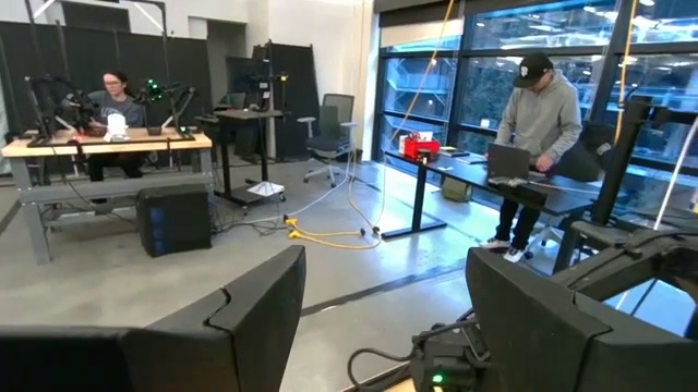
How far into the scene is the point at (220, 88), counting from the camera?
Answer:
4.23 metres
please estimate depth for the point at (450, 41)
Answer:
4.39 metres
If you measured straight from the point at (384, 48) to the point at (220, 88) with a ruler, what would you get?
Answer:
2.52 metres
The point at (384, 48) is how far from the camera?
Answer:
5.31 metres
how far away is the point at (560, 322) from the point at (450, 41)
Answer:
4.91 metres
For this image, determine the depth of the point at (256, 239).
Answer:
3.02 metres
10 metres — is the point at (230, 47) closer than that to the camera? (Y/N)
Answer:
Y
